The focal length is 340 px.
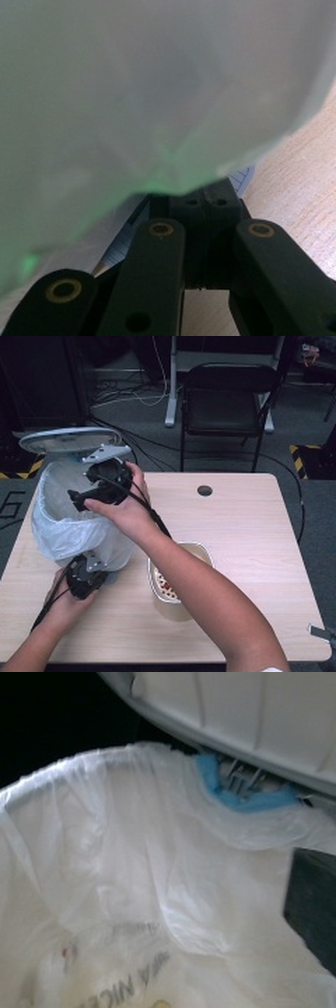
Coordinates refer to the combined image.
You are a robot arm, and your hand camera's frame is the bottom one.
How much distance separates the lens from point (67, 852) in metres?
0.24

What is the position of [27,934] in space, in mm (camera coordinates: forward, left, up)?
(238, 105, -71)

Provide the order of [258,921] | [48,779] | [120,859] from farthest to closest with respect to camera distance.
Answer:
[120,859] → [258,921] → [48,779]

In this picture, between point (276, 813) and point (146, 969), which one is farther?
point (146, 969)

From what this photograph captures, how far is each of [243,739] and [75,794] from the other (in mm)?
105

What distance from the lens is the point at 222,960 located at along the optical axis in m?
0.27

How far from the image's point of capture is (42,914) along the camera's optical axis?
24.7 cm

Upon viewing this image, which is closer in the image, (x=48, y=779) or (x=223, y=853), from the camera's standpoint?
(x=48, y=779)

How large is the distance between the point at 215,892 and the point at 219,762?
9.2cm

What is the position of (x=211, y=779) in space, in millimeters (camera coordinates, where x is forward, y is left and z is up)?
(205, -24, 36)

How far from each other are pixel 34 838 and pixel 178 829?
95 mm

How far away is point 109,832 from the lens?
0.25m

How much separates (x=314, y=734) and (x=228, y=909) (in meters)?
0.13

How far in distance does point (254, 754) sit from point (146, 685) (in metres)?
0.07

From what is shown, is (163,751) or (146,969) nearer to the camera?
(163,751)

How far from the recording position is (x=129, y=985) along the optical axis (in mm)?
231

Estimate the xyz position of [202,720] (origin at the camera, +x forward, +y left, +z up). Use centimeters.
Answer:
(19.5, -1.8, 6.7)

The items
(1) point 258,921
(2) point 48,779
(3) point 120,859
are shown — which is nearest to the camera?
(2) point 48,779

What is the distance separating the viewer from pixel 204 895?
0.25 m

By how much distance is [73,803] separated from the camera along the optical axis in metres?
0.21

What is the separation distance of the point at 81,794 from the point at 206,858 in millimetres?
94

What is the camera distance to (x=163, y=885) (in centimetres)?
27.0

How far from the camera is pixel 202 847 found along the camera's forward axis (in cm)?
22.5
